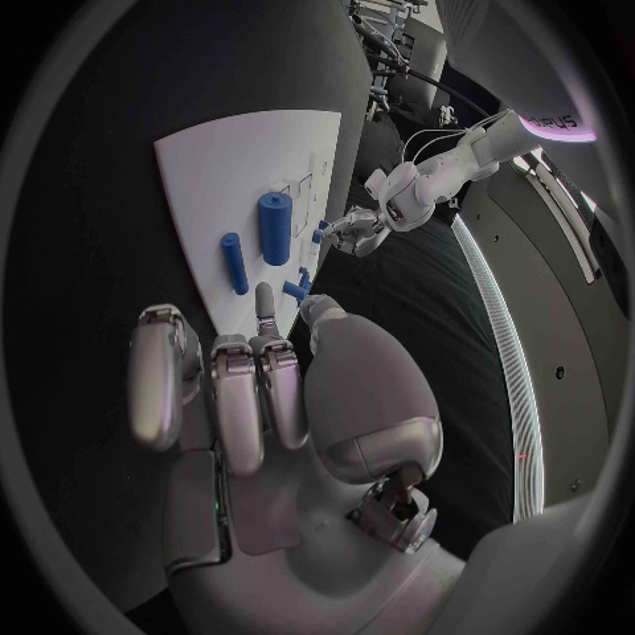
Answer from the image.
Teleop here, how wide is the thick blue cylinder at column 274, row 208 so I can set the jaws?
Options: 1.3 centimeters | 4.7 centimeters | 2.0 centimeters | 3.1 centimeters
=> 3.1 centimeters
Which is further into the scene, the white board at column 214, row 175 or the thick blue cylinder at column 274, row 208?
Options: the thick blue cylinder | the white board
=> the thick blue cylinder
Let me check the distance from the white board at column 214, row 175 to the thick blue cylinder at column 274, row 208.
Options: 9.8 centimeters | 6.2 centimeters
=> 6.2 centimeters
